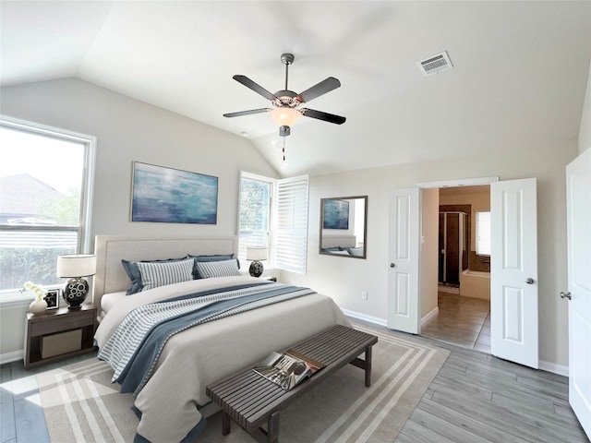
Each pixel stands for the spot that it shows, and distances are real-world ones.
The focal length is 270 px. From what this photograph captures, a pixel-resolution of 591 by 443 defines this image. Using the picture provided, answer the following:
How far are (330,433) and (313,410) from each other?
26 cm

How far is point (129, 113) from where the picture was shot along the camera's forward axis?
346 cm

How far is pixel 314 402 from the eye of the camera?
222 cm

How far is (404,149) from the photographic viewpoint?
151 inches

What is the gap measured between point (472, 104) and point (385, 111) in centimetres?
91

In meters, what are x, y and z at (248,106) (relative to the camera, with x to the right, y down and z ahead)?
(-0.61, -1.51, 3.49)

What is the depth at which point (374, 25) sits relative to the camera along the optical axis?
207cm

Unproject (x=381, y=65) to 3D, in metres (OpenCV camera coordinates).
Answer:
(0.83, -1.50, 2.57)

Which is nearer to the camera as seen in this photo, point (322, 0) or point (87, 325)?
point (322, 0)

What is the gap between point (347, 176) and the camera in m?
4.69

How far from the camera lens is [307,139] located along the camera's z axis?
4348mm

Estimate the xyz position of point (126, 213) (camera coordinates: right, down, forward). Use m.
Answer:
(-2.19, -0.10, 3.44)

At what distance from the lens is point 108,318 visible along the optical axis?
254 centimetres

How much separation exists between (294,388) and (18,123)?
3633mm

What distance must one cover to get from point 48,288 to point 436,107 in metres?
4.78

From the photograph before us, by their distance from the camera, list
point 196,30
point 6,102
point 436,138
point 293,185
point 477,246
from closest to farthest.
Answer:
point 196,30, point 6,102, point 436,138, point 293,185, point 477,246

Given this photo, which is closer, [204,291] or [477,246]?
[204,291]

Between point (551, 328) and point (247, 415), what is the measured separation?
338 cm

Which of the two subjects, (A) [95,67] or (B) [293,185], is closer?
(A) [95,67]

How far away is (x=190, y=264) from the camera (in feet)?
11.6

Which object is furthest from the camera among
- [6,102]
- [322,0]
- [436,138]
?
[436,138]

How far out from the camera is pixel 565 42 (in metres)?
2.11

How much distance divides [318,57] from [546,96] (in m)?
2.27
